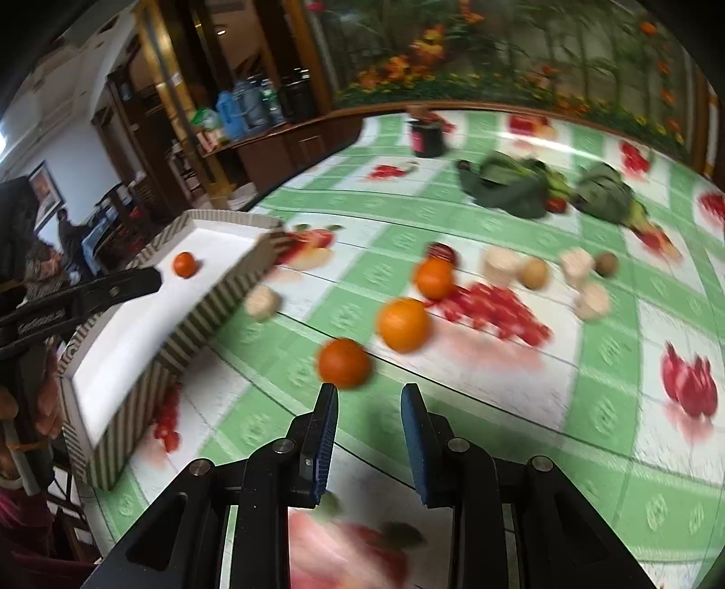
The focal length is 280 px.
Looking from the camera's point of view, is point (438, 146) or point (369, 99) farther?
point (369, 99)

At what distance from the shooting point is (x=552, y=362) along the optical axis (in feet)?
0.482

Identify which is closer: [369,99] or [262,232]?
[262,232]

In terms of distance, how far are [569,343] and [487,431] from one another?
85mm

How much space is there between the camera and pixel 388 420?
15.2 centimetres

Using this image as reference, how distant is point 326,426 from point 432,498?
0.044m

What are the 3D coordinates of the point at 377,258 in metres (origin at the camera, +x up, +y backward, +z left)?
(0.056, -0.243, -0.011)

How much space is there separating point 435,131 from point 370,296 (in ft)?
1.056

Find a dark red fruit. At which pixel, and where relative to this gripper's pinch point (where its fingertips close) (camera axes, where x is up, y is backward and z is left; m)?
[442, 252], offset (0.090, -0.075, -0.059)

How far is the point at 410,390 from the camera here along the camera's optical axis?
112 millimetres

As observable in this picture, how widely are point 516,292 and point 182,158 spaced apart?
4699 mm

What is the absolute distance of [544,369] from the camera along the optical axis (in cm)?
14.6

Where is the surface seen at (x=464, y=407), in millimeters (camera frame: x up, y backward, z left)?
(-48, -146, -57)

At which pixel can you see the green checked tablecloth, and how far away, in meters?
[589, 408], 0.122 meters

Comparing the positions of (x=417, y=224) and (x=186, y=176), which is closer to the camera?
(x=417, y=224)

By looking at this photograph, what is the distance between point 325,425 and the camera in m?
0.091

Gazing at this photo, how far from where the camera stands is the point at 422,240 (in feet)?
0.806

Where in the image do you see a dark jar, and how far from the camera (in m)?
[426,136], 0.356 m

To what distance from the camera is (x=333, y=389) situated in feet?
0.376

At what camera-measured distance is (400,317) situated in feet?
0.528
